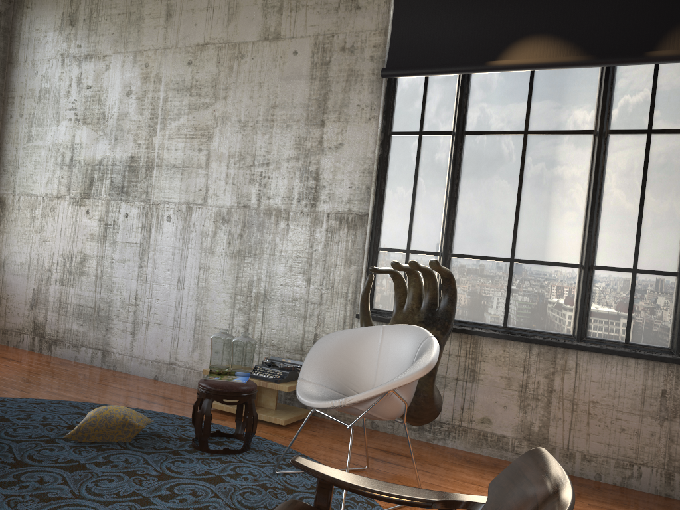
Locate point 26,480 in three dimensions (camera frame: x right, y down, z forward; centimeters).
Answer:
(-172, 113, 323)

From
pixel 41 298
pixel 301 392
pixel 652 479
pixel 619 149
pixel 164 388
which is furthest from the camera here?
pixel 41 298

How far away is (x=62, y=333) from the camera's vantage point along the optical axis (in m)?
6.80

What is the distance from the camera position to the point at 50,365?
249 inches

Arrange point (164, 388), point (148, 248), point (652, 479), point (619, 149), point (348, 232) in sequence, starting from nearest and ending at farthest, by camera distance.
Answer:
point (652, 479)
point (619, 149)
point (348, 232)
point (164, 388)
point (148, 248)

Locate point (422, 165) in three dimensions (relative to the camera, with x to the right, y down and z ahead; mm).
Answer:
(720, -943, 5123)

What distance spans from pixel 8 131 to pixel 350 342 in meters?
5.90

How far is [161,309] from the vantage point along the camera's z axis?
6.18 metres

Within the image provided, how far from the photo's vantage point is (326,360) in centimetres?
383

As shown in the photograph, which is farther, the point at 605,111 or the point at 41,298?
the point at 41,298

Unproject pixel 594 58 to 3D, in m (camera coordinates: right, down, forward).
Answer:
(1.87, -1.58, 4.33)

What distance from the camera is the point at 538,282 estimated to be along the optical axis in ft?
15.3

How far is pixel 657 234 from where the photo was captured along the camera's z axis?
4322mm

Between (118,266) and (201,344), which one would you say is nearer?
(201,344)

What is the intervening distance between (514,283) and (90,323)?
4627mm

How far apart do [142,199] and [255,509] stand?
416cm

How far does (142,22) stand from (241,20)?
1.34 metres

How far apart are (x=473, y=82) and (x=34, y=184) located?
5.31 m

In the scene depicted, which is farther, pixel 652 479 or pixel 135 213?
pixel 135 213

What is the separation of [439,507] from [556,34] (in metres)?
3.88

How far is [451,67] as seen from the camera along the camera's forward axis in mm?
4808

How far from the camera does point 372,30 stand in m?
5.27

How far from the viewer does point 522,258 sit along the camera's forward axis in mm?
4725
